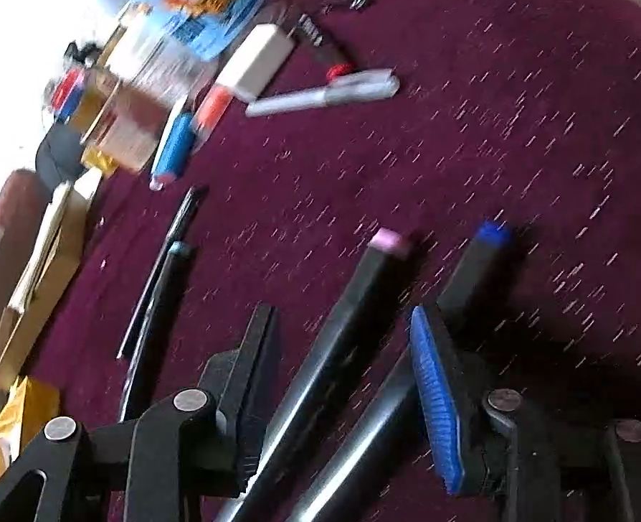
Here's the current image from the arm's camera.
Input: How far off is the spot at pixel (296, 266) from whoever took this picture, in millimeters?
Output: ~211 millimeters.
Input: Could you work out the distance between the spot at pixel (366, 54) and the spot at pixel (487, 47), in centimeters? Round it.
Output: ~10 centimeters.
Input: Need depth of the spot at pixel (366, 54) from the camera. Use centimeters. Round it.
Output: ~24 centimeters.
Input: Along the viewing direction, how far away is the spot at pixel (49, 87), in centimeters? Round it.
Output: ~148 centimeters.
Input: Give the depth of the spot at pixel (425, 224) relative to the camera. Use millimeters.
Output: ~166 millimeters.
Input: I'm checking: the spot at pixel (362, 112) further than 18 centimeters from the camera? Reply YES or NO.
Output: YES.
